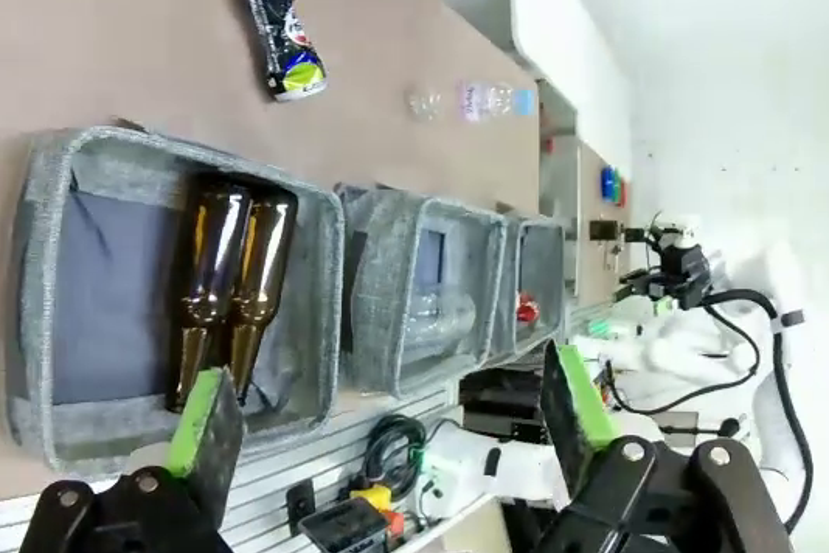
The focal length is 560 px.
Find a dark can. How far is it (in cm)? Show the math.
Location: (281, 31)
Edges: (255, 41), (302, 25)
Size in the image = √((302 − 255)² + (41 − 25)²) = 50 px
True size ≈ 4.7 cm
Distance from the camera = focal length × true size ÷ size in the image = 560 × 4.7 ÷ 50 = 52.6 cm
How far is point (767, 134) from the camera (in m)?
2.709
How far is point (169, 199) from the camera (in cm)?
44.3
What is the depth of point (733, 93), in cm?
283.6
